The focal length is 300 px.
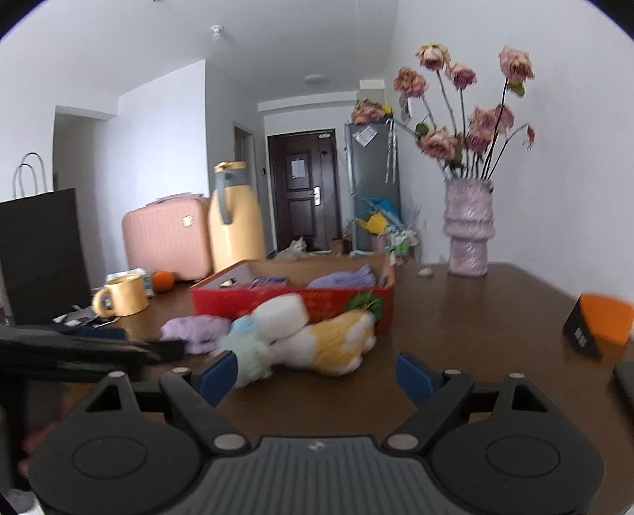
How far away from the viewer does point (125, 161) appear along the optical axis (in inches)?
109.95

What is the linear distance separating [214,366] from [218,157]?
342.9 centimetres

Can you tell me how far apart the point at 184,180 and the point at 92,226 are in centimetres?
169.6

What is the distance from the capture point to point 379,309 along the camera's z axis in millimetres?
415

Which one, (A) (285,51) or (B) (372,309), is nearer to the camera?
(B) (372,309)

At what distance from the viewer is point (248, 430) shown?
247mm

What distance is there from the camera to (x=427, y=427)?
63 millimetres

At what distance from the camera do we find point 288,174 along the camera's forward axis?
4.81 m

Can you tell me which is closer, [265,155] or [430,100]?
[430,100]

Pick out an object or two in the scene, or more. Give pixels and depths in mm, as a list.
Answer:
- yellow-and-white plush (337, 340): 313 mm

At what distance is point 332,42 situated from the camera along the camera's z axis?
7.661ft

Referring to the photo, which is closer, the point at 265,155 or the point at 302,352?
the point at 302,352

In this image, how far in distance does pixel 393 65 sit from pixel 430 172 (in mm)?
1597

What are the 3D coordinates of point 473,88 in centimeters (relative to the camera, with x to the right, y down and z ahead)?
(58.7, -74.1, 81.6)

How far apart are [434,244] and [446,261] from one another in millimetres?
282

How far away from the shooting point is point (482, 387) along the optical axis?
0.297 ft

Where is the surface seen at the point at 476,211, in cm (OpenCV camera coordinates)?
(37.5, -17.2, 61.2)

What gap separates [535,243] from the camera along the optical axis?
628 mm
